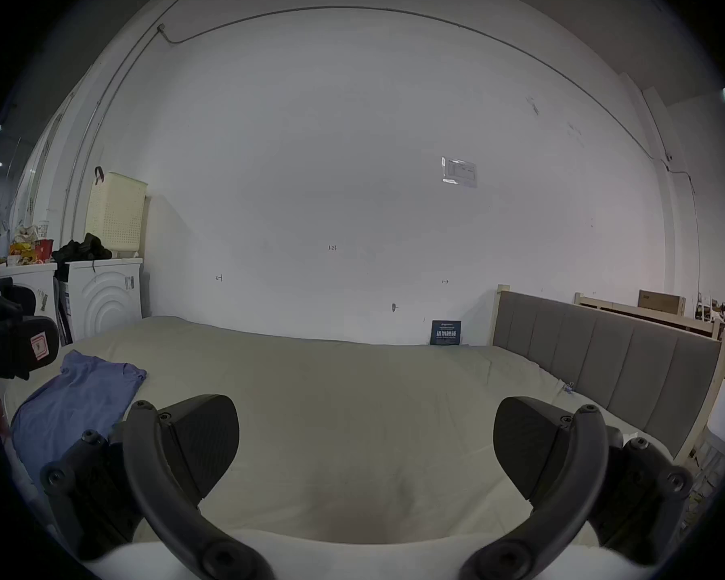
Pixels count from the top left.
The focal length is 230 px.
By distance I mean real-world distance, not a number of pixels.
Measure the spot at pixel (235, 197) to the spot at pixel (253, 216), straight line. A rough figure will do. Answer: About 176 mm.
Which is nearest the camera out of the spot at pixel (420, 463) and the spot at pixel (393, 304)? Answer: The spot at pixel (420, 463).
Depth to the spot at pixel (493, 118), please. A rough figure will do. Answer: About 1093 mm.
What distance separates the spot at pixel (493, 118) from the spot at pixel (470, 113)? A rough figure will do. Answer: About 181 mm.
Work out whether the spot at pixel (190, 350) or the spot at pixel (470, 113) is the more distant one. Answer: The spot at pixel (470, 113).
Estimate depth: the spot at pixel (253, 216). A rough figure will do. Answer: About 1119 mm.
Give me the depth of the spot at pixel (235, 197). A rough figure will do. Answer: About 1102 mm.
